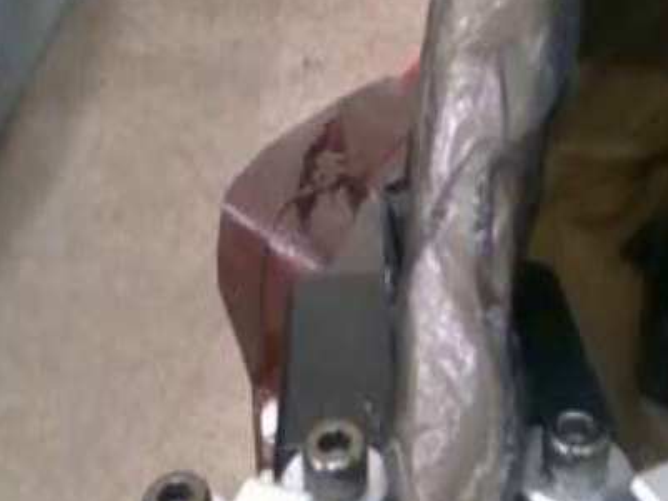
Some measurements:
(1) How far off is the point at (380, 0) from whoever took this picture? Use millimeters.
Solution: about 960 millimeters
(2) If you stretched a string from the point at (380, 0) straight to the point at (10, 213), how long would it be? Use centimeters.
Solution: about 45.5 centimeters
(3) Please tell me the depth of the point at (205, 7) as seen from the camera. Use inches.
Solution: about 38.3 inches
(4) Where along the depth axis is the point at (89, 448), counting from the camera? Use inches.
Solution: about 22.4 inches
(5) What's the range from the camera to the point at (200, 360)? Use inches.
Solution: about 24.1 inches
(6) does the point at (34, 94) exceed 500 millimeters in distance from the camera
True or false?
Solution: true
